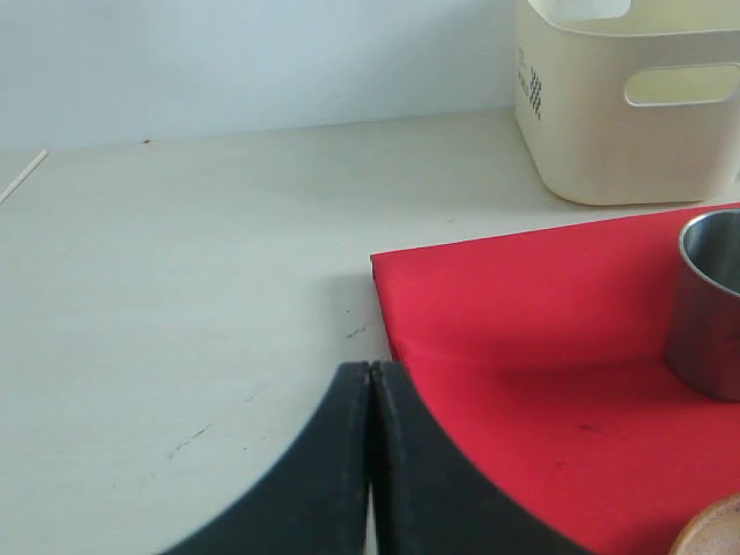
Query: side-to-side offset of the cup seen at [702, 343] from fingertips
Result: Something like 170 millimeters right.
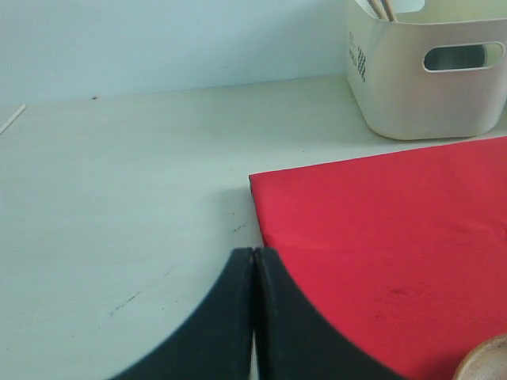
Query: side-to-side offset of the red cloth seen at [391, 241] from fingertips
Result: Something like 117 millimeters right.
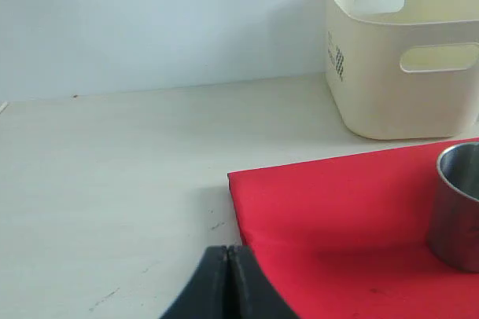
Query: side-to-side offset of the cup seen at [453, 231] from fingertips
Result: Something like 169 millimeters right.
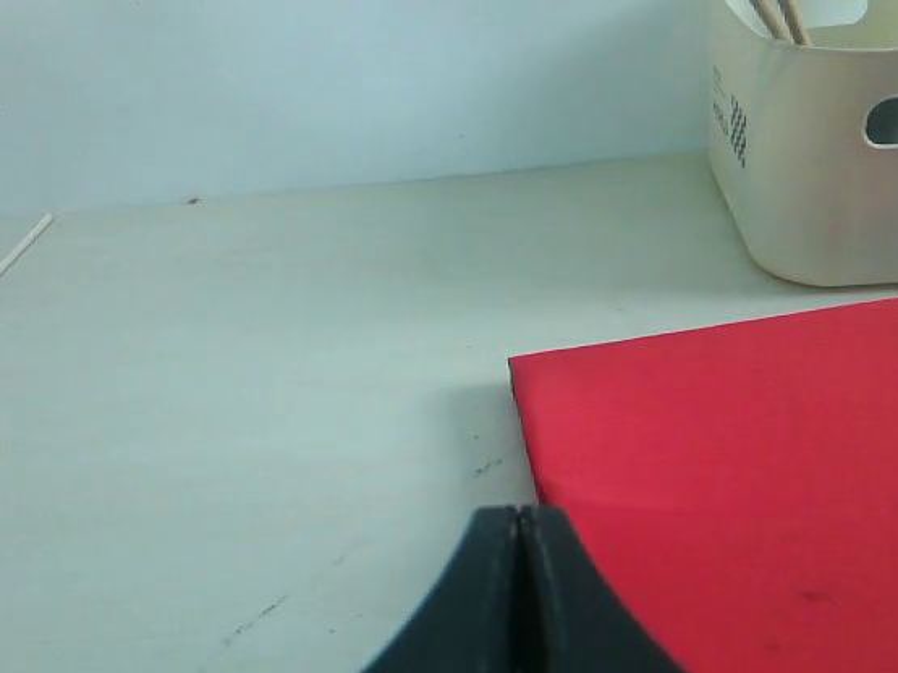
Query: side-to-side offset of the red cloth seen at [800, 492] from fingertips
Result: Something like 117 millimeters right.
